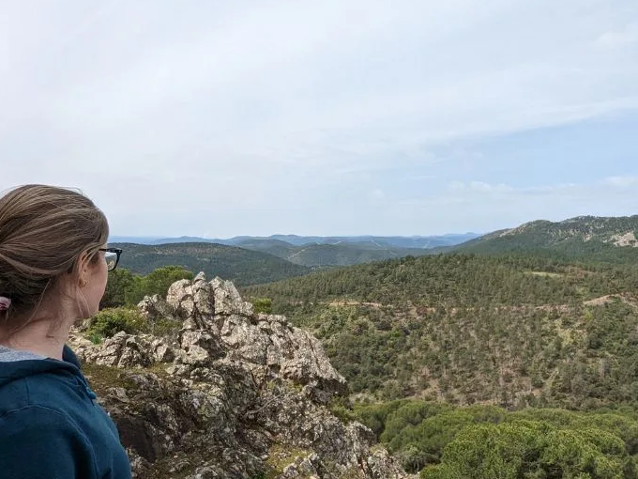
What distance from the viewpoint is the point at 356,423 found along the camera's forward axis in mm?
12648

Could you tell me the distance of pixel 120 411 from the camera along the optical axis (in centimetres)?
758

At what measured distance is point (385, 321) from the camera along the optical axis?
69040mm

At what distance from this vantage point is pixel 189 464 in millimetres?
7517

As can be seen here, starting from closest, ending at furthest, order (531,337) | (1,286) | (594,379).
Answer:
(1,286), (594,379), (531,337)

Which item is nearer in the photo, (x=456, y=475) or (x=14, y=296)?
(x=14, y=296)

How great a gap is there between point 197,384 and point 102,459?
839 cm

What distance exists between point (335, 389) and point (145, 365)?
6.05 m

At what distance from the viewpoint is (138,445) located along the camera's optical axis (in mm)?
7357

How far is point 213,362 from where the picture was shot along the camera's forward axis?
10.6m

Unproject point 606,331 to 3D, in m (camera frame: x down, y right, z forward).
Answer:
(14.07, 44.00, 60.15)

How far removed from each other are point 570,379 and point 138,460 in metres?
59.8

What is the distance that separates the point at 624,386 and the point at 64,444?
64.7 m

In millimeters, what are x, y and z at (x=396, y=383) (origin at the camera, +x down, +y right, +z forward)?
(19774, 10688, 56108)

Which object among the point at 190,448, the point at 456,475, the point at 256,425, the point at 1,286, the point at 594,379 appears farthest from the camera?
the point at 594,379

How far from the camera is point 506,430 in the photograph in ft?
57.1

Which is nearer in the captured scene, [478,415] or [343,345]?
[478,415]

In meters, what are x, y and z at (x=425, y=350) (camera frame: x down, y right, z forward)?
(17.14, 16.42, 62.71)

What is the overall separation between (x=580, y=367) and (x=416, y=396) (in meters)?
22.4

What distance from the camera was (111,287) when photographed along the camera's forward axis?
81.2 ft

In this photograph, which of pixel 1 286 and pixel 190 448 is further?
pixel 190 448

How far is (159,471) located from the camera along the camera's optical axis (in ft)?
23.8

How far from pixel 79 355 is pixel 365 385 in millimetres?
50472
